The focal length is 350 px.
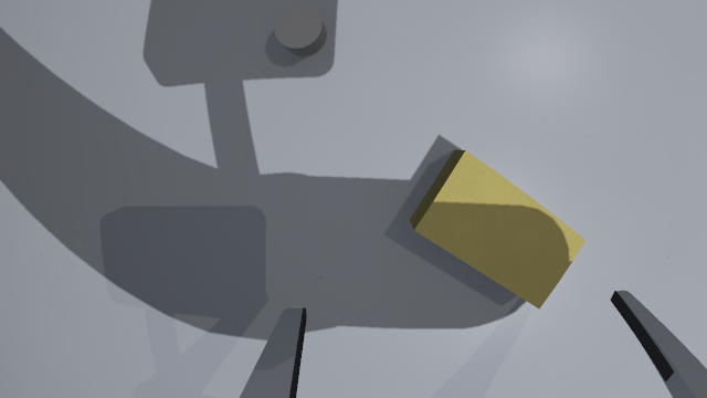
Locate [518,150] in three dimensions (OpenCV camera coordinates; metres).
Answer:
(0.064, -0.019, 0.126)

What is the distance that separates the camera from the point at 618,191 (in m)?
0.125

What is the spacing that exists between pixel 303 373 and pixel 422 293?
0.217 ft

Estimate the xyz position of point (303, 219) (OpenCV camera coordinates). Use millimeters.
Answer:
(-19, 8, 135)

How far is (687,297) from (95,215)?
32.1 cm

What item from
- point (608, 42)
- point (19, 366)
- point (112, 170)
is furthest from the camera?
point (19, 366)

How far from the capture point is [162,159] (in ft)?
0.445

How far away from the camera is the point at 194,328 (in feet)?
0.482

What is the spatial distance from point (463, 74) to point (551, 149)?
47 millimetres

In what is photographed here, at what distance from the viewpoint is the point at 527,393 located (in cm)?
14.1

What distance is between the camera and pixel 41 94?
136mm

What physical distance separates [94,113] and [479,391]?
22.9cm

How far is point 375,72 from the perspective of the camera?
0.125 m

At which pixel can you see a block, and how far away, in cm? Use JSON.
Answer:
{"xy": [496, 228], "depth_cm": 11.3}

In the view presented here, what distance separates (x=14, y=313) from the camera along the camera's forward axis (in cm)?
16.1

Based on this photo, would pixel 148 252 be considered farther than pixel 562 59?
Yes

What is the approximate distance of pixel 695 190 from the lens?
0.121 meters

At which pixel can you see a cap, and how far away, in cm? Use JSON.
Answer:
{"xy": [301, 30], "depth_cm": 11.3}

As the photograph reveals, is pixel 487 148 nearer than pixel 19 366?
Yes
